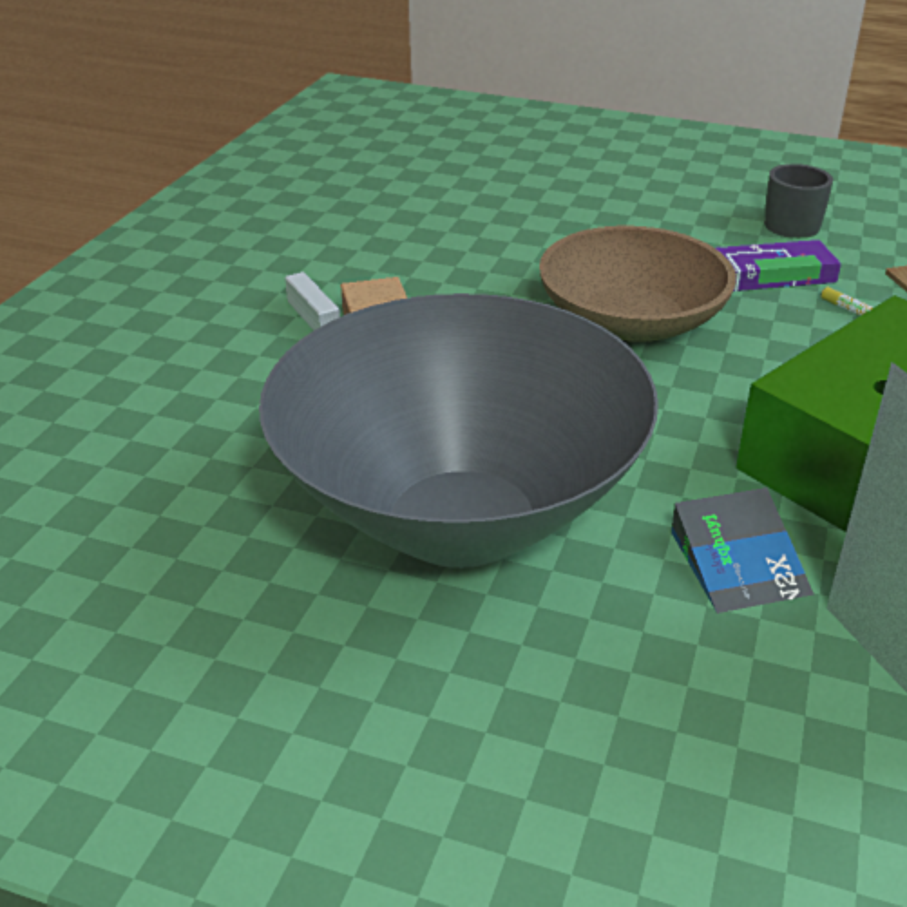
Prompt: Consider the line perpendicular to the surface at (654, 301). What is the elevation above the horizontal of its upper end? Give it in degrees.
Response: 89°

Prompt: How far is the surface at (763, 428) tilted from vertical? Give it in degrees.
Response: 0°

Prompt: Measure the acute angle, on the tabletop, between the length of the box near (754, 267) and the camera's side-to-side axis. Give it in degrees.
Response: 9°

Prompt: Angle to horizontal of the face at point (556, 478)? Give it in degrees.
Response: 49°

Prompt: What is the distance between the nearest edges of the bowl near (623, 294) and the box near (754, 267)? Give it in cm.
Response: 1.3 centimeters

